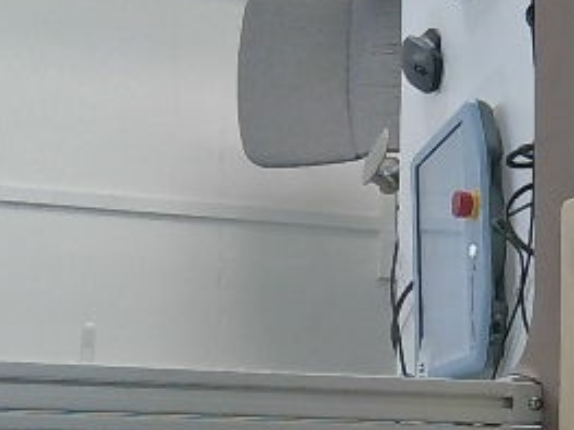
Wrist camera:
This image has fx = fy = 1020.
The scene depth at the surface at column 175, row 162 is 2.72 m.
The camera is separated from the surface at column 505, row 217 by 1.05 m.
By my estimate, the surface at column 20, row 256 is 2.58 m from the camera.
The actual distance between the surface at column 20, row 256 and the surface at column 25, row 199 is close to 0.14 m.
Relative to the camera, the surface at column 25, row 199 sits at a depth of 2.61 m.
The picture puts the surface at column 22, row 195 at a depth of 2.61 m.
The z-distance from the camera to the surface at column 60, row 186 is 2.64 m.
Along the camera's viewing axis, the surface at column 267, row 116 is 2.30 m out.
